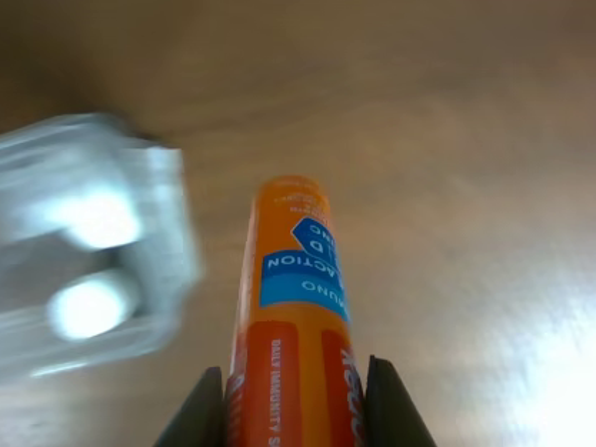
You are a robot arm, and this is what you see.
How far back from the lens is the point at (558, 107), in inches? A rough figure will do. I'd estimate 12 in.
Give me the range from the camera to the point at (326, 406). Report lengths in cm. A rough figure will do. The point at (326, 406) sits about 7 cm away.
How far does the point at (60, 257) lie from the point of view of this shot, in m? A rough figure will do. That's 0.35 m.
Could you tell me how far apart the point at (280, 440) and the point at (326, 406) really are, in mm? Estimated: 10 mm.
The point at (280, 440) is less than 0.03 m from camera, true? No
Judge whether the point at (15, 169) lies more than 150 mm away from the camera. Yes
